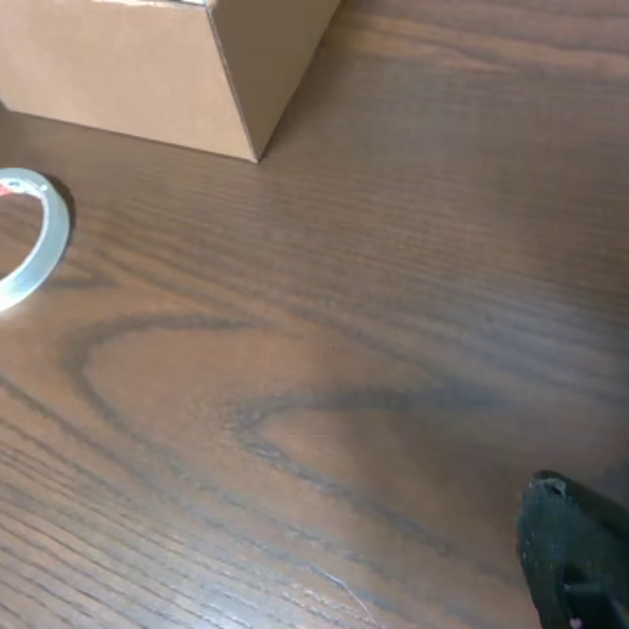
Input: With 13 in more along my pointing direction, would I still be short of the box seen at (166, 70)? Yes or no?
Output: no
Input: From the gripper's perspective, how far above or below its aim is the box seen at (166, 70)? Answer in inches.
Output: up: 2.5
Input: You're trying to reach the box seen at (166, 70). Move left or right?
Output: left
